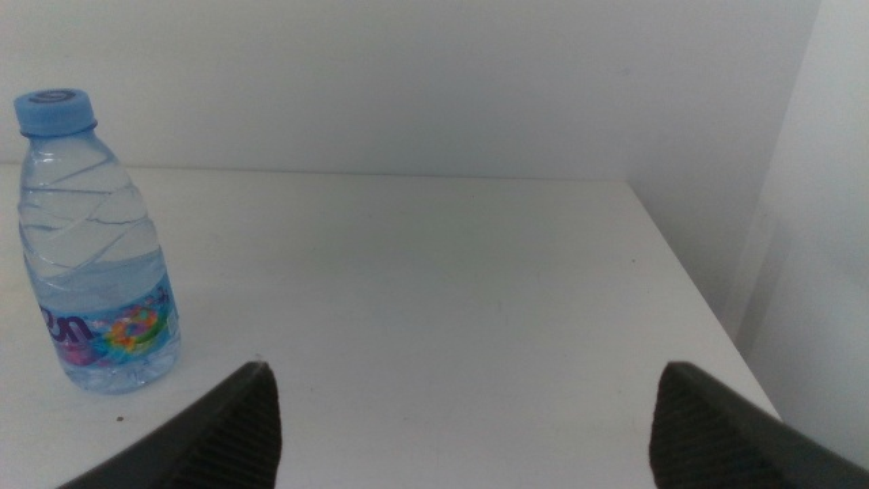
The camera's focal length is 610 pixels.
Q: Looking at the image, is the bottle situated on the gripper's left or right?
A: Left.
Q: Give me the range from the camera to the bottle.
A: Around 31.1 centimeters.
